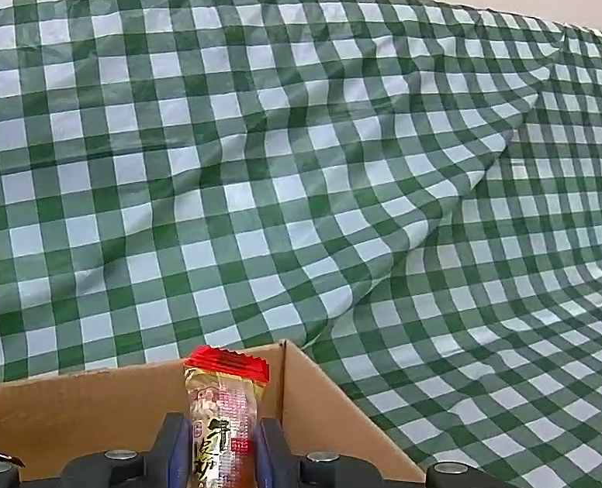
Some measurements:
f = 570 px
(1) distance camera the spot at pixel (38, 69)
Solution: 57.8 centimeters.
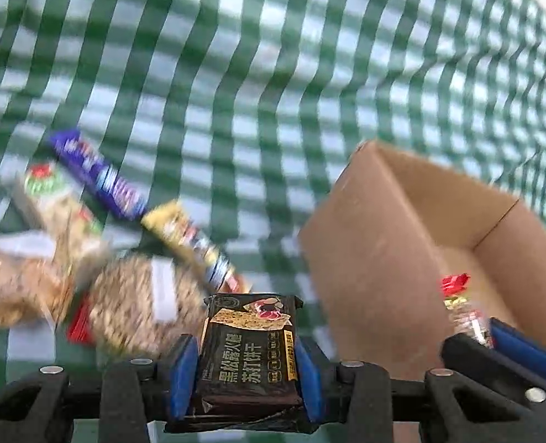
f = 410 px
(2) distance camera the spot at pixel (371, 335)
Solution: 30.4 centimeters.
